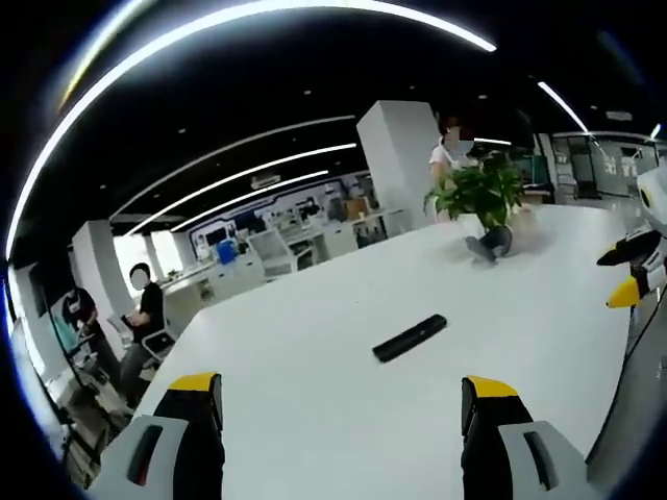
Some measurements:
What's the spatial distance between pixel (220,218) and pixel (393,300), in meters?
5.659 m.
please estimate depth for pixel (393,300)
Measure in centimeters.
53.4 cm.
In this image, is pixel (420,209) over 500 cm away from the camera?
Nope.
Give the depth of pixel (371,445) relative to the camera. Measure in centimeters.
19.9 cm.
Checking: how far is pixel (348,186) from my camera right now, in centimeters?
530.1 cm.
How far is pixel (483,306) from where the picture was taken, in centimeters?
38.0 cm.
